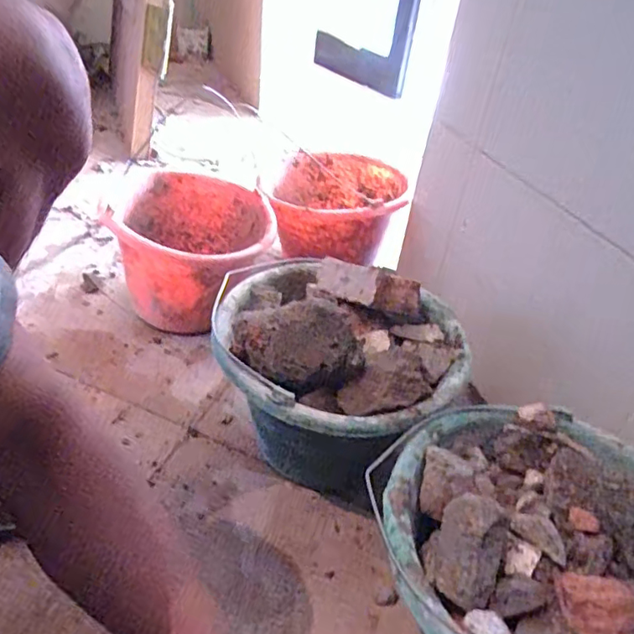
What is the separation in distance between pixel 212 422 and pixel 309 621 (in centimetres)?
25.5

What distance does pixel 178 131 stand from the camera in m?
1.269

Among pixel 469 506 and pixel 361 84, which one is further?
pixel 361 84

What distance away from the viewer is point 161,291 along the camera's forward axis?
0.719m

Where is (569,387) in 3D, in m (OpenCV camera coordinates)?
(0.324, 0.090, 0.716)

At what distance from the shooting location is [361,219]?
0.802 m

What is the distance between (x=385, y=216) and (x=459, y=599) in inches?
21.42

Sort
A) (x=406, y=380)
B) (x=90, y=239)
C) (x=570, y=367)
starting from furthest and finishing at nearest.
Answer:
1. (x=90, y=239)
2. (x=570, y=367)
3. (x=406, y=380)

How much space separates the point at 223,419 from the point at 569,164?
470mm

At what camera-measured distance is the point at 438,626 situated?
1.188ft

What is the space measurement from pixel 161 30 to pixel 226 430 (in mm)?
710

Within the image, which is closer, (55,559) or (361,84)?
(55,559)

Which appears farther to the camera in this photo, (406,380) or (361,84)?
(361,84)

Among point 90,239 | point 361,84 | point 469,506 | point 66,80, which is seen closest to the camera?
point 66,80

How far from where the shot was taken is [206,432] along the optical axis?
0.667 metres

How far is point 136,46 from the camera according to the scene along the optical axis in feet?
3.366

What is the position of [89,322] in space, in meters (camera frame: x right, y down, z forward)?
(-0.320, 0.008, 0.783)

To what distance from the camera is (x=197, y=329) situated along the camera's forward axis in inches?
30.38

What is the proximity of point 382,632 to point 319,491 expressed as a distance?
155 mm

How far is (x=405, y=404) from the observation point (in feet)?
1.674

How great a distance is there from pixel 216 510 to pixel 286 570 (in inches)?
3.84

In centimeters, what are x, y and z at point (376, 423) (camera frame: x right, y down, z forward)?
(5.3, 9.4, 49.0)

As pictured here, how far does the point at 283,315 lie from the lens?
51.5 cm
